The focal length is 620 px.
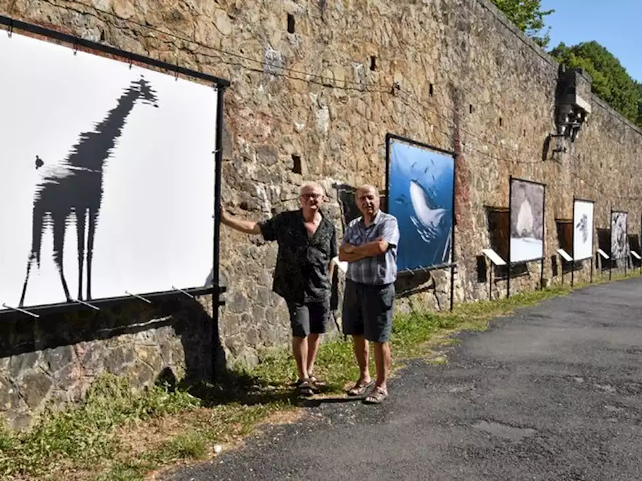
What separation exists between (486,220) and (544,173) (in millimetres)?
4201

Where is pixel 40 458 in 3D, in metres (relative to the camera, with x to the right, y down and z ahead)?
(-1.58, 1.23, 3.41)

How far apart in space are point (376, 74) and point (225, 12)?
3.17 m

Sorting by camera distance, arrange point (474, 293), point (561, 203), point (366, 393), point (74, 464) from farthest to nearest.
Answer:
1. point (561, 203)
2. point (474, 293)
3. point (366, 393)
4. point (74, 464)

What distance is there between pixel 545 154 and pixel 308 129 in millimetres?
10411

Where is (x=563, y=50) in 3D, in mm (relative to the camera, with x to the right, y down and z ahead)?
(17297, -13639, 44975)

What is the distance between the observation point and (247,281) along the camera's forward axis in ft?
18.9

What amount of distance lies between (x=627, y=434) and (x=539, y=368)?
1939 mm

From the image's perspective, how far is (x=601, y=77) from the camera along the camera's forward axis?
42388mm

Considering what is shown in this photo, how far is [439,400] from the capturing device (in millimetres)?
4969

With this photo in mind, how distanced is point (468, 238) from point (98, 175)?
832 centimetres

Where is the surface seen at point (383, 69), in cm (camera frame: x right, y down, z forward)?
(86, -235, 850)

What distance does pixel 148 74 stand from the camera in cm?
445

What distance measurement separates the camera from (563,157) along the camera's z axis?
16719 mm

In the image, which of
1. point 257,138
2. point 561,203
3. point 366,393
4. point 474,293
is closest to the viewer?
point 366,393

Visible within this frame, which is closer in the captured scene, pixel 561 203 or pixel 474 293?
pixel 474 293

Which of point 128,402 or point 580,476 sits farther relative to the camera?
point 128,402

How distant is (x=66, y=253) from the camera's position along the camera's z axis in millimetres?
3904

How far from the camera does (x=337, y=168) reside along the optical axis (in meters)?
7.38

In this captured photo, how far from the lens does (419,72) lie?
9.50 metres

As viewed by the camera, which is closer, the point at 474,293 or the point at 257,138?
the point at 257,138

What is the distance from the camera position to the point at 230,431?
13.3 ft

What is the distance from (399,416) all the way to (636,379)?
8.78ft
